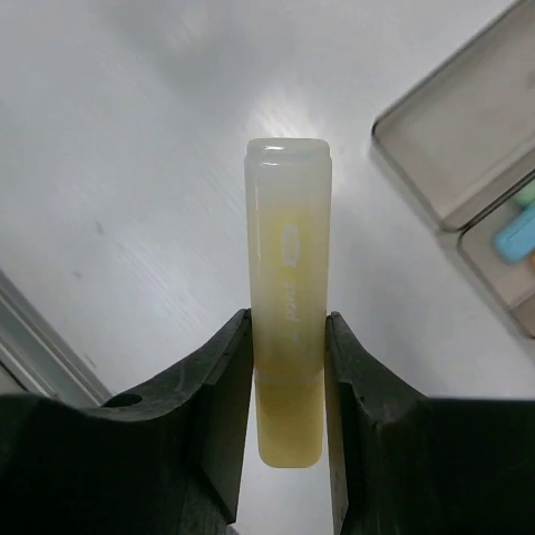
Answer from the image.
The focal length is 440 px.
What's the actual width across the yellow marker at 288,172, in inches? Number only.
0.9

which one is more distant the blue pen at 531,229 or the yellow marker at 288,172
blue pen

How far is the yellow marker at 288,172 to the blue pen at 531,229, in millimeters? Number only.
215

